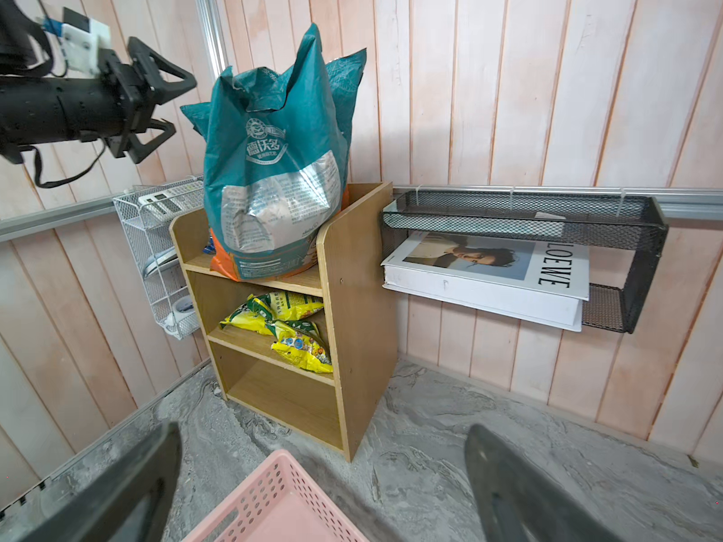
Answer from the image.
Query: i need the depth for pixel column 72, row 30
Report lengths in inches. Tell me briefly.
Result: Seen from the camera, pixel column 72, row 30 lies at a depth of 10.4 in.
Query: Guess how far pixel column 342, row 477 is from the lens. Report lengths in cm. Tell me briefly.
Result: In this image, the depth of pixel column 342, row 477 is roughly 51.5 cm.
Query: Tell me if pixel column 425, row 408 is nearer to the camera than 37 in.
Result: yes
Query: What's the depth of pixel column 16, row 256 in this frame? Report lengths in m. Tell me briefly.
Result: Along the camera's viewing axis, pixel column 16, row 256 is 0.468 m out.
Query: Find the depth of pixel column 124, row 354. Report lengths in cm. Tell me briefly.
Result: From the lens, pixel column 124, row 354 is about 64.9 cm away.
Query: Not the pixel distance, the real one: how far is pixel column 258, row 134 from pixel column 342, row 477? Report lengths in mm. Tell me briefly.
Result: The straight-line distance between pixel column 258, row 134 and pixel column 342, row 477 is 510 mm.
